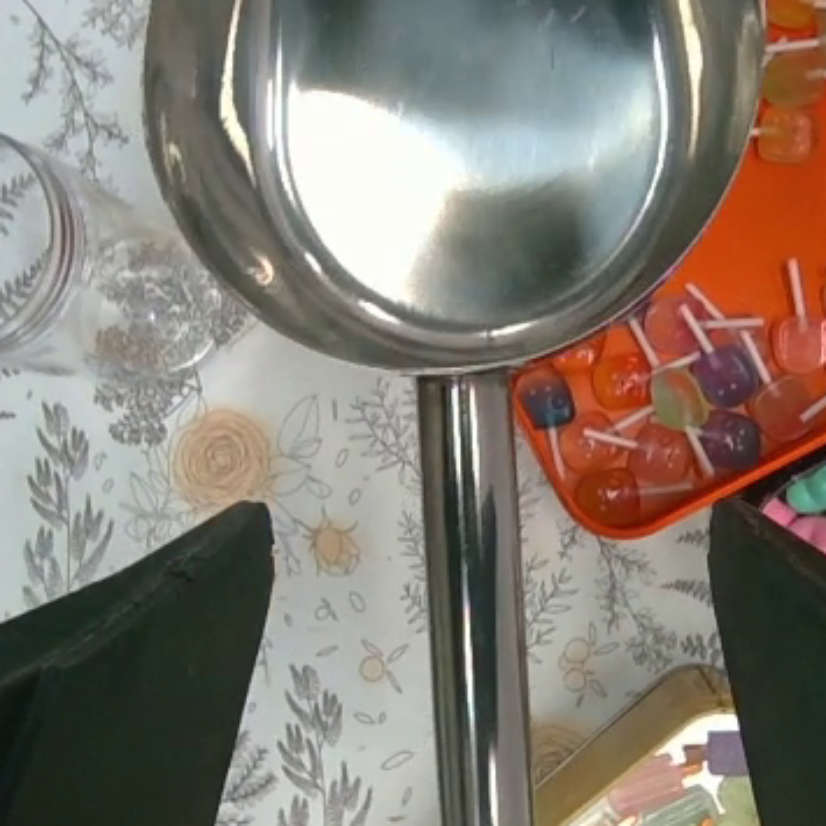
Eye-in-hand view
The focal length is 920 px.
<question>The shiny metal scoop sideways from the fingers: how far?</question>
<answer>left 0.6 cm</answer>
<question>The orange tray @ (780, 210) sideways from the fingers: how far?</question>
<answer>right 10.5 cm</answer>
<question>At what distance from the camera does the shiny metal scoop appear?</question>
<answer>approximately 13.8 cm</answer>
